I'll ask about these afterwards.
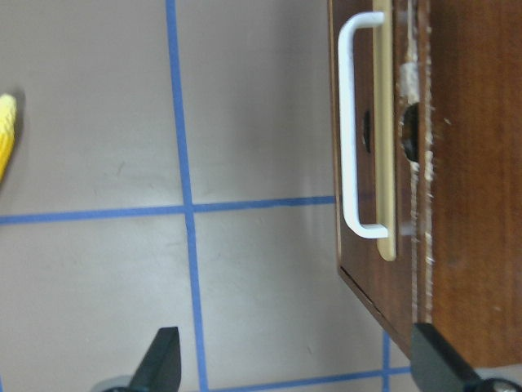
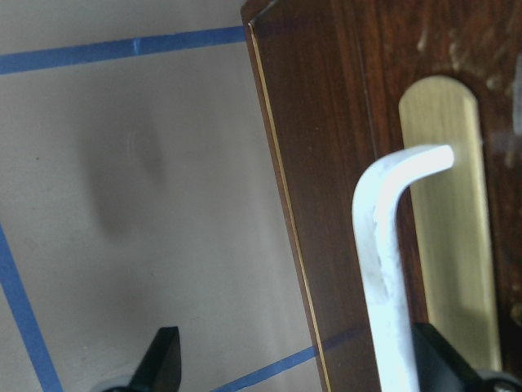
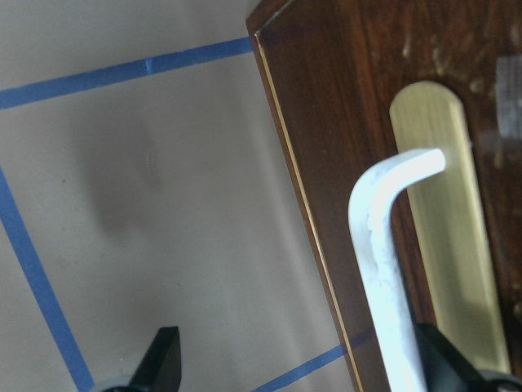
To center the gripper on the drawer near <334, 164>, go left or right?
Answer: right
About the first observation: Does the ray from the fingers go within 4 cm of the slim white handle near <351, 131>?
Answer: nope
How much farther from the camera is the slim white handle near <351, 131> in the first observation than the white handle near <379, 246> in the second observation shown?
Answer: 18.0 cm
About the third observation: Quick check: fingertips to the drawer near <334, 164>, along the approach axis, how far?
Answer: 5.1 cm
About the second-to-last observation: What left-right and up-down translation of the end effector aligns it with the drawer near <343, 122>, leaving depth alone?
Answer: 2.4 cm right and 8.9 cm up
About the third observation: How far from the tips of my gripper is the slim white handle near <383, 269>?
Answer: 5.7 cm
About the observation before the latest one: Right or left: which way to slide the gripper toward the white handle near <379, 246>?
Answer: right
